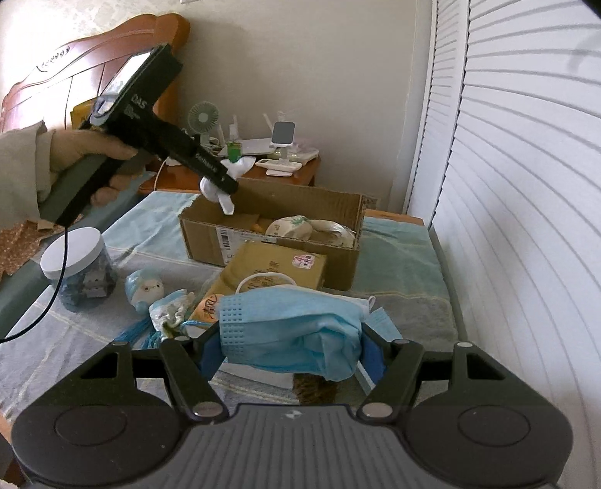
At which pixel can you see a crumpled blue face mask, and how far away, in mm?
[291, 327], 113 mm

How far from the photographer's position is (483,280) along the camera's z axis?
28.3cm

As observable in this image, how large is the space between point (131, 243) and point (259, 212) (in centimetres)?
21.9

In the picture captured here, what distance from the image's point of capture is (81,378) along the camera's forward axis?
5.3cm

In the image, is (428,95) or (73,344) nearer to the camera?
(73,344)

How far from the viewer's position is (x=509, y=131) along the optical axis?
0.239 m

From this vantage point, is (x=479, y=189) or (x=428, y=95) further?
(x=428, y=95)

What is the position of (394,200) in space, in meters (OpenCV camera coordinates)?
(0.356, -0.168, 1.042)

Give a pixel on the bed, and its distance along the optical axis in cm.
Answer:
(400, 262), 38.7 cm

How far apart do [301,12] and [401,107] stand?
484 millimetres

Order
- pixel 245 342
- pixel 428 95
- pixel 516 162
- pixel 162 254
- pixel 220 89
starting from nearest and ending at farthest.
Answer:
pixel 245 342 < pixel 516 162 < pixel 162 254 < pixel 428 95 < pixel 220 89

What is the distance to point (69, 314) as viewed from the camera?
27.9cm

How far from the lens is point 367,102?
885 millimetres

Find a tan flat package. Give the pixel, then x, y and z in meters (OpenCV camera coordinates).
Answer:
[276, 270], at (-0.023, 0.025, 0.276)

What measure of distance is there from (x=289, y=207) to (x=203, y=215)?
131mm

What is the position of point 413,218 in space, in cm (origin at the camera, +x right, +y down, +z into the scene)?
(21.5, -5.1, 51.3)

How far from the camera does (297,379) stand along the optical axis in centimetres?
21.3

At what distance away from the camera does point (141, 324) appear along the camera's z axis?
28.0 centimetres

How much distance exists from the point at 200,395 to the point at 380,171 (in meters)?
1.052

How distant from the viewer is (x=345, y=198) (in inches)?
16.34
